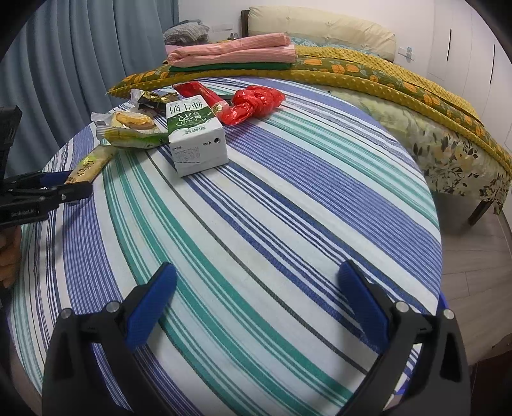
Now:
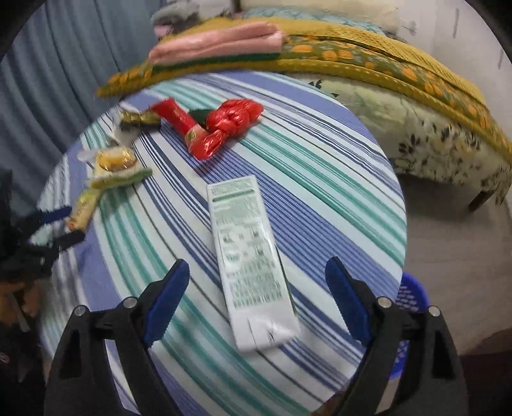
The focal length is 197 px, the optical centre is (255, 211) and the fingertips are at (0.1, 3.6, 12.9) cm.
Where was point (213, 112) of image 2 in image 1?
[240, 90]
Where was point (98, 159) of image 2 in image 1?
[115, 115]
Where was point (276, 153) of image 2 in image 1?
[302, 130]
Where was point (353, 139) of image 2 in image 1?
[370, 129]
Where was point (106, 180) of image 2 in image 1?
[122, 132]
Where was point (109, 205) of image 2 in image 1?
[115, 170]
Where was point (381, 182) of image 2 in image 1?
[402, 160]
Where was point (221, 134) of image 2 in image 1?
[249, 107]
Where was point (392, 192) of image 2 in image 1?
[412, 169]
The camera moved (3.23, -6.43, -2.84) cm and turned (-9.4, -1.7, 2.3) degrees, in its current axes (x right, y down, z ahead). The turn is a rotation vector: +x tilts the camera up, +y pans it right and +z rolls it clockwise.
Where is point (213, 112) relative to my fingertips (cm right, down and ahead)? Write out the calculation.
Same point in image 1: (240, 90)
Lens distortion: too large to triangulate
Depth by eye: about 22.0 cm
Right of the camera: about -5.3 cm
Down from the camera: about -12.4 cm
Offset = (right, down, depth) - fingertips = (-5.3, -12.4, 22.0) - (0.1, 3.6, 12.9) = (-5.4, -16.0, 9.1) cm
Between the fingers? no
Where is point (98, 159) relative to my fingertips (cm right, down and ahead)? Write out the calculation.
Same point in image 1: (115, 115)
Lens distortion: too large to triangulate
Depth by eye: about 17.5 cm
Right of the camera: about -19.1 cm
Down from the camera: about -6.3 cm
Offset = (right, down, depth) - fingertips = (-19.1, -6.3, 17.5) - (0.1, 3.6, 12.9) = (-19.2, -9.9, 4.6) cm
Between the fingers? no
